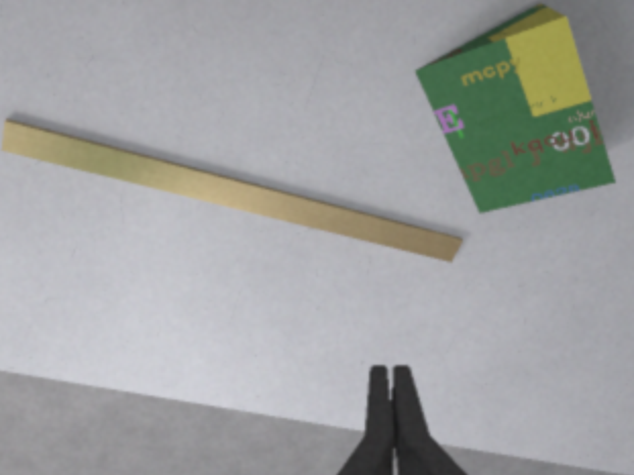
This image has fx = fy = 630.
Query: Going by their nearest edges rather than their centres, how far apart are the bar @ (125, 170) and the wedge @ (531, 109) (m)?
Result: 0.019 m.
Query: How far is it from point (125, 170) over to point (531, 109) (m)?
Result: 0.219 m.
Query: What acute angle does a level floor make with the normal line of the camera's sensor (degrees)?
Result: 58 degrees.
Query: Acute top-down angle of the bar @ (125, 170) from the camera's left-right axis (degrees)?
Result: 19 degrees.
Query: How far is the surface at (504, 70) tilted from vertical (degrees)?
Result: 67 degrees.
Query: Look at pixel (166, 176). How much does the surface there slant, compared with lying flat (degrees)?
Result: 1 degree.
